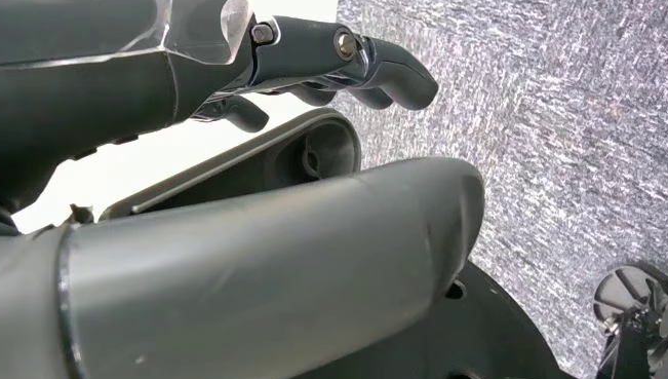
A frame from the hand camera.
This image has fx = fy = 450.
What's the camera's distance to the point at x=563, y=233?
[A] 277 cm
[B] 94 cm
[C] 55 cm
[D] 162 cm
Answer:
C
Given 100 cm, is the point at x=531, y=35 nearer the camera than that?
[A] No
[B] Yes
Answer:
B
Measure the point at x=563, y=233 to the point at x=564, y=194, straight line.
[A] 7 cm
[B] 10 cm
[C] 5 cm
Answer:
C
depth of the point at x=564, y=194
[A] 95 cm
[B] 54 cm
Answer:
B
